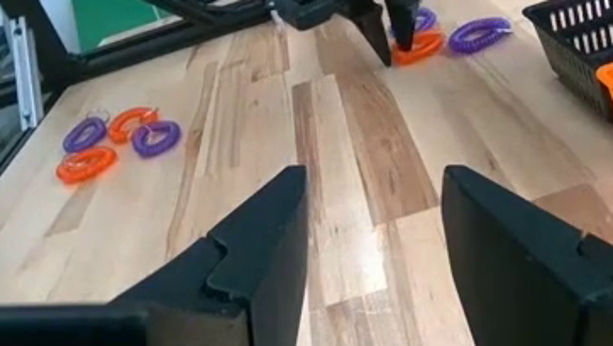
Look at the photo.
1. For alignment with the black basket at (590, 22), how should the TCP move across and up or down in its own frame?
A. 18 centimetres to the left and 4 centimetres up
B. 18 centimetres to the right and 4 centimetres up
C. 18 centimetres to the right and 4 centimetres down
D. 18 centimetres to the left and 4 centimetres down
C.
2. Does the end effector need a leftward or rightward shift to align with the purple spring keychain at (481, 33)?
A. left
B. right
B.
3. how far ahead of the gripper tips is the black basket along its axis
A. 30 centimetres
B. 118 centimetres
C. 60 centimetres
A.
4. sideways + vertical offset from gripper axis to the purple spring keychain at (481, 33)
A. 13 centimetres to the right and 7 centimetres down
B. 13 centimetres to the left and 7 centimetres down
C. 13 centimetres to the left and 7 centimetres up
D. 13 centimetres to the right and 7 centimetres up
A.
